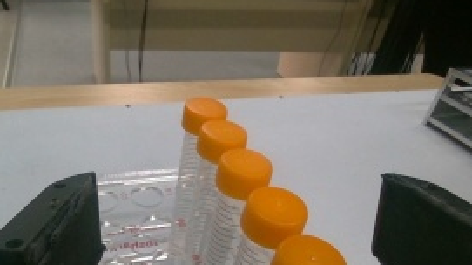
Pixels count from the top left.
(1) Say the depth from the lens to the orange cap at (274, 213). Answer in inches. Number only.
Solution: 4.8
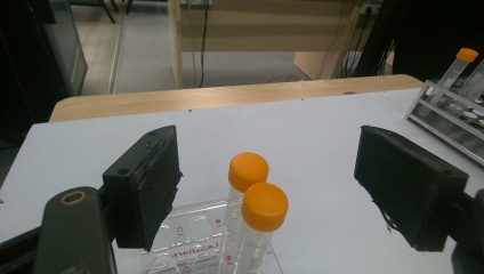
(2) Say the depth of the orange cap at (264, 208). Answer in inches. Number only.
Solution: 4.3
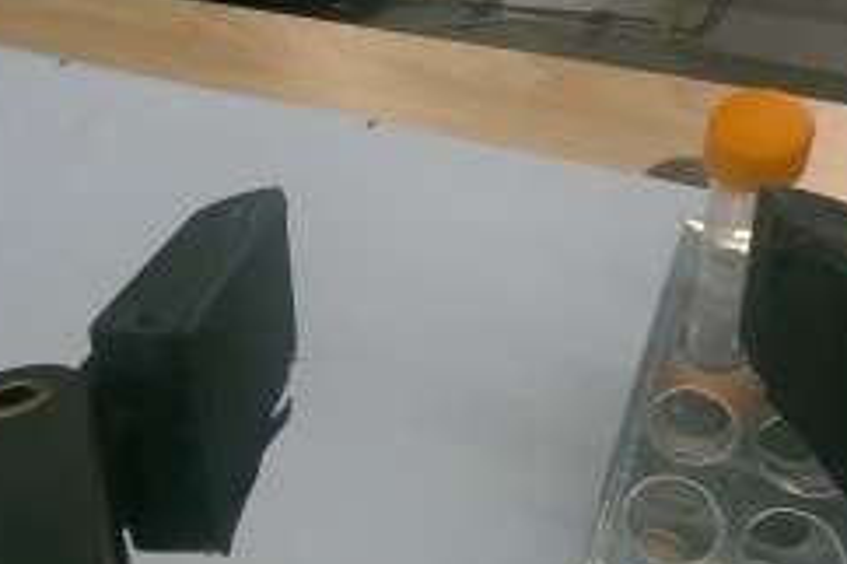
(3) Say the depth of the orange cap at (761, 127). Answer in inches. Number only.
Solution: 6.0
